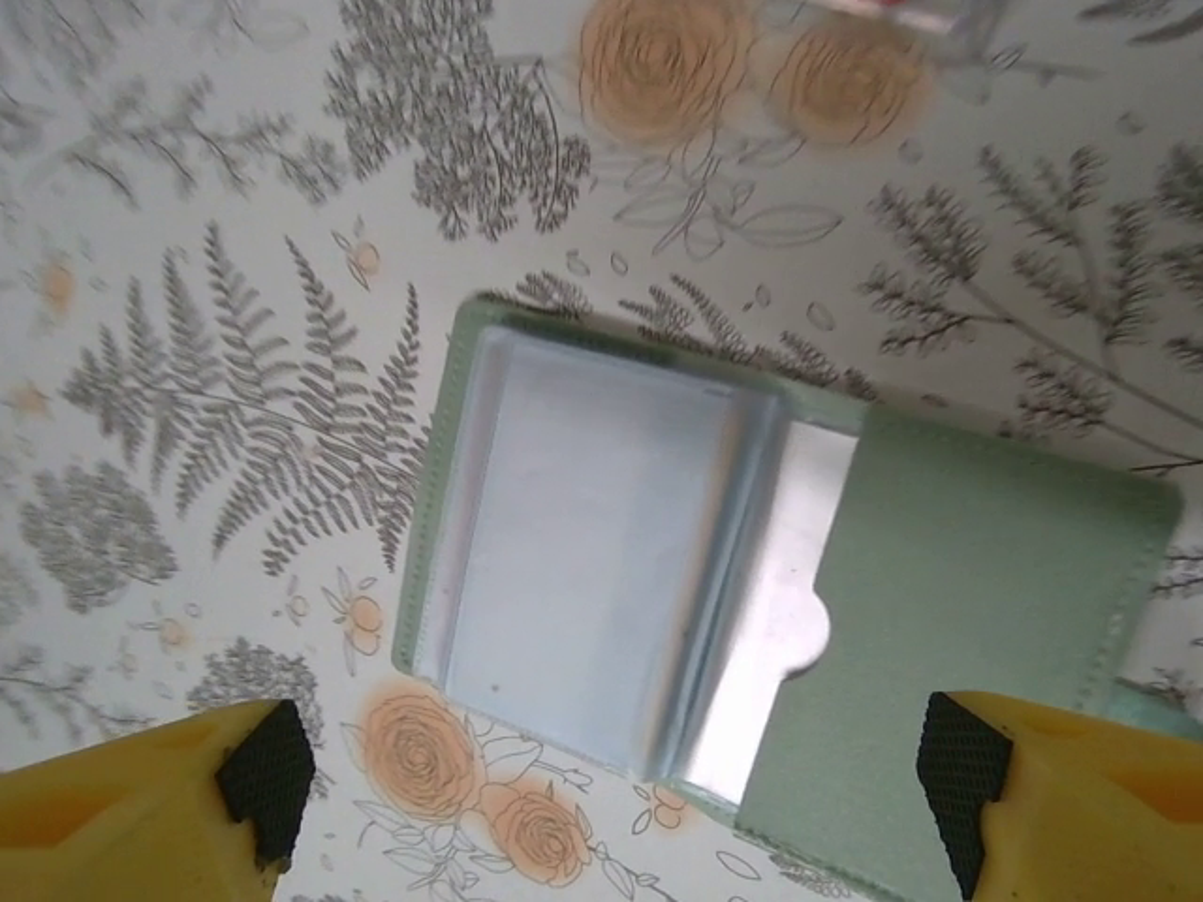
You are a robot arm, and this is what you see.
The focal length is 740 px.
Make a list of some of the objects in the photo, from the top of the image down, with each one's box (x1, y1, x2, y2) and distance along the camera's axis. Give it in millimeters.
- green case: [393, 299, 1199, 902], 147 mm
- teal object: [1103, 680, 1203, 740], 143 mm

